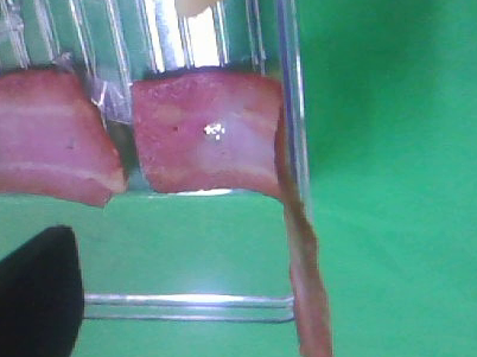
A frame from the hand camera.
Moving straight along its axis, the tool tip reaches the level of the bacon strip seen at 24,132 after 8.3cm.
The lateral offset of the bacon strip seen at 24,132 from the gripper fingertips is 8.4cm left.
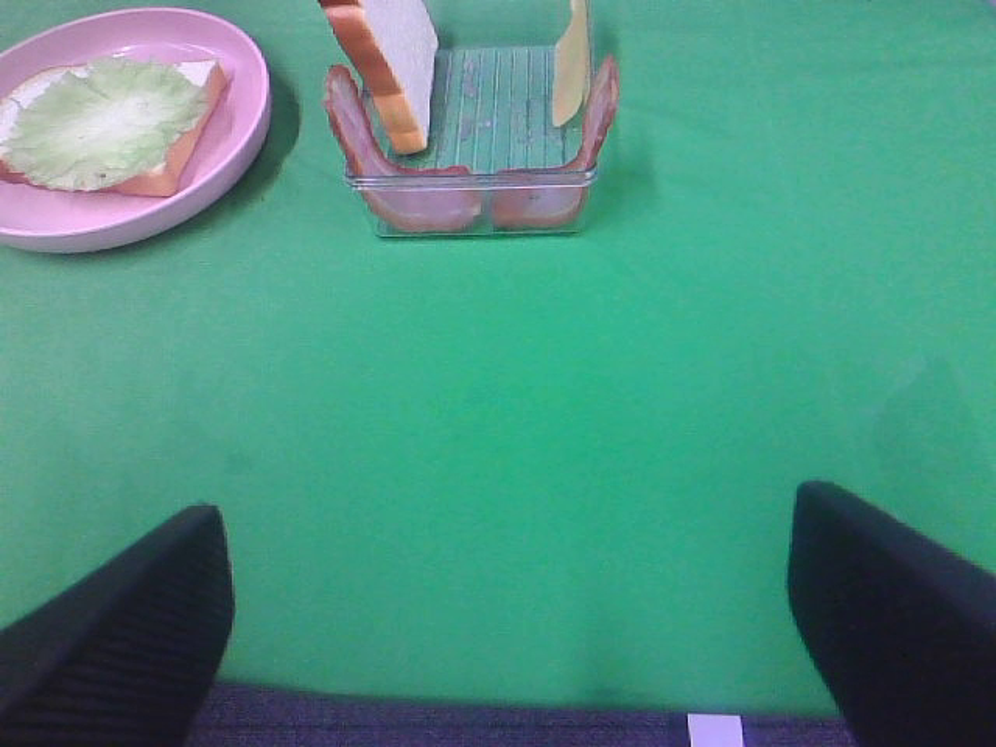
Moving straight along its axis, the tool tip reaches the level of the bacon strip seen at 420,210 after 31.7cm.
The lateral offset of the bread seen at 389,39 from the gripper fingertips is 5.2cm left.
